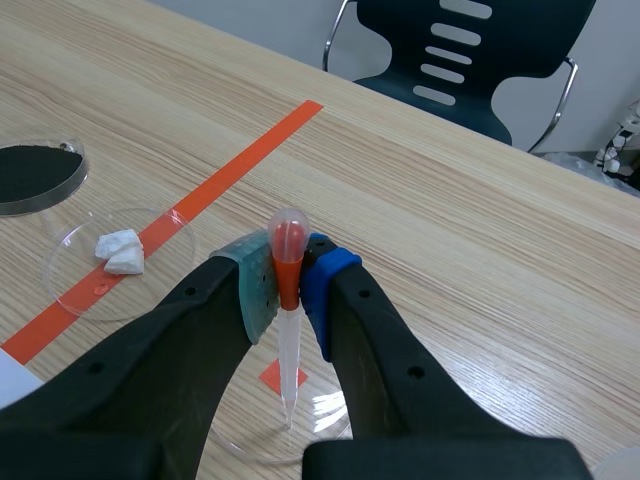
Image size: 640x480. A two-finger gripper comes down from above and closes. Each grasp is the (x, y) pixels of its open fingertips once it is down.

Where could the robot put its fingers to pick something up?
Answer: [[83, 274], [159, 242]]

